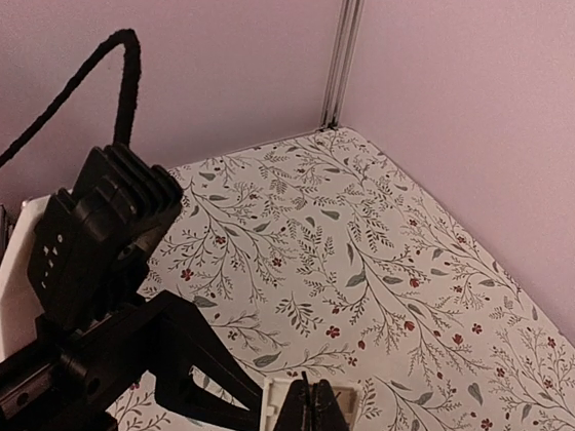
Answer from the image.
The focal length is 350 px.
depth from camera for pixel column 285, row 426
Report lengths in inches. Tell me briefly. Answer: Close to 2.7 in.
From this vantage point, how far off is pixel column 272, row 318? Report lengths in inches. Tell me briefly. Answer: That's 16.8 in.
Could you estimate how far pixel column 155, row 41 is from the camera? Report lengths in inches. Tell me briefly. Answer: 19.4 in from the camera.
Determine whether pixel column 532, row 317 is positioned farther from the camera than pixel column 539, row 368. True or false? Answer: True.
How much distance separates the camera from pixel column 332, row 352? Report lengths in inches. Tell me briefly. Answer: About 15.7 in.
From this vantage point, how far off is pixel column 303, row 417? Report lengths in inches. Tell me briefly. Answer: 2.9 in.
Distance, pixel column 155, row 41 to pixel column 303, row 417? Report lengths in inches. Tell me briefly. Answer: 22.7 in
